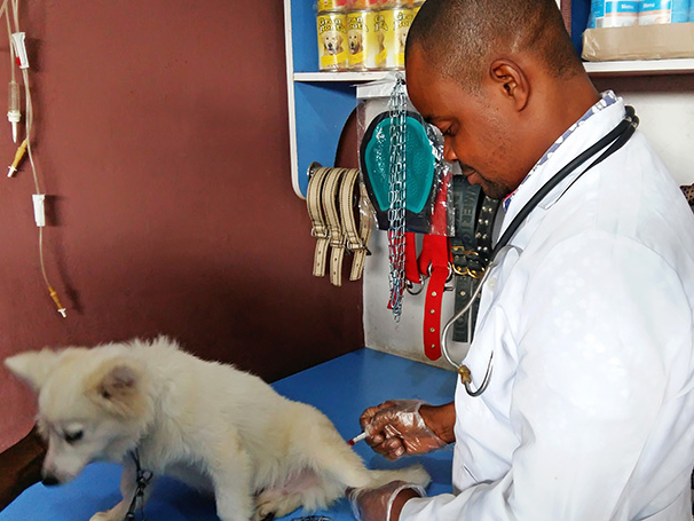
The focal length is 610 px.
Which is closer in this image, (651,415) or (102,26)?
(651,415)

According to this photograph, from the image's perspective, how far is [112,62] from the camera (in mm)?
1265

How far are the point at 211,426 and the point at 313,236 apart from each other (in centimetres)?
63

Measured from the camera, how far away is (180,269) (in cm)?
143

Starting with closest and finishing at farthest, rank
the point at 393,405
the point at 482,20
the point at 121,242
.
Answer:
the point at 482,20 → the point at 393,405 → the point at 121,242

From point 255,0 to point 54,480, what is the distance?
1.11 meters

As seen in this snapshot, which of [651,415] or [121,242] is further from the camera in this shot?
[121,242]

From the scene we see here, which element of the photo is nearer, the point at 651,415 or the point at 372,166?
the point at 651,415

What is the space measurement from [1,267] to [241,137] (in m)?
0.59

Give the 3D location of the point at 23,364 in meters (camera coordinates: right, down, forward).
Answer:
(-0.55, 0.18, 1.05)

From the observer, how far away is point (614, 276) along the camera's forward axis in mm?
522

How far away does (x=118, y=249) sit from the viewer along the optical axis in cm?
132

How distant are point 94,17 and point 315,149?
0.57 meters

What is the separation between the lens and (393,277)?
1381mm

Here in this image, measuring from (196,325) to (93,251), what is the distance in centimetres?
30

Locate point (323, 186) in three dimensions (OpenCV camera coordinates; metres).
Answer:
(-0.06, -0.18, 1.48)

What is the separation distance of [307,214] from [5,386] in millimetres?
813

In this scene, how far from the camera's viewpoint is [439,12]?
655 mm

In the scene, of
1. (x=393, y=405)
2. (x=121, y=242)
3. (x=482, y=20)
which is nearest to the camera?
(x=482, y=20)

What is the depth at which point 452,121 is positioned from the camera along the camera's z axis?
677 millimetres

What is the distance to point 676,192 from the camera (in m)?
0.63

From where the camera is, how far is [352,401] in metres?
1.53

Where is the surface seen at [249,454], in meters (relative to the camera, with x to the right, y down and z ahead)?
(-0.18, 0.37, 1.15)
